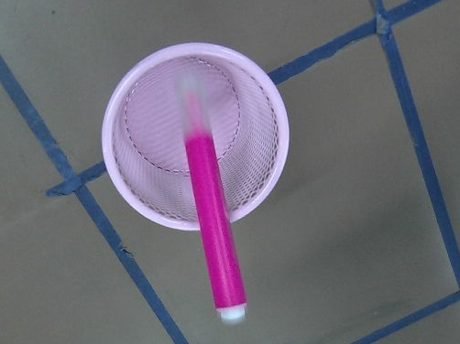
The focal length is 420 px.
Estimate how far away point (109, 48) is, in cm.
27.3
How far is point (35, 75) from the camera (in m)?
0.27
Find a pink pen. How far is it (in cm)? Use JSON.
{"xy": [227, 285], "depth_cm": 18.7}
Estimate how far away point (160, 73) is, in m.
0.28
